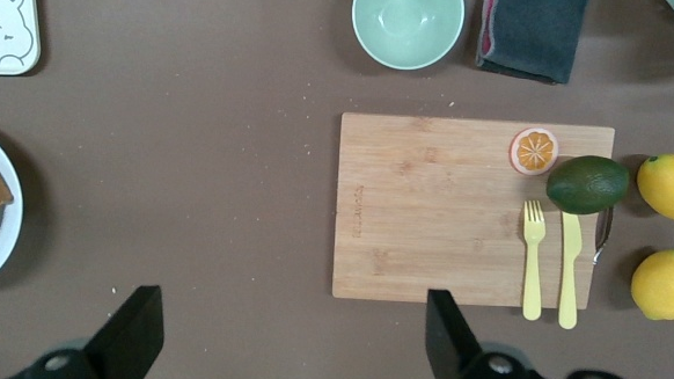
[INFO] the cutting board near (432, 195) depth: 54.9 centimeters.
[INFO] the green bowl near (409, 4) lateral offset from the fingertips: Right 10.6 centimeters.
[INFO] gripper advance needed to reach the green bowl near (409, 4): 36.5 centimeters.
[INFO] the cutting board near (432, 195) left or right of hand: Right.
[INFO] wrist image vertical delta from the gripper's centerline to the green bowl near (409, 4): Up 16.9 centimeters.
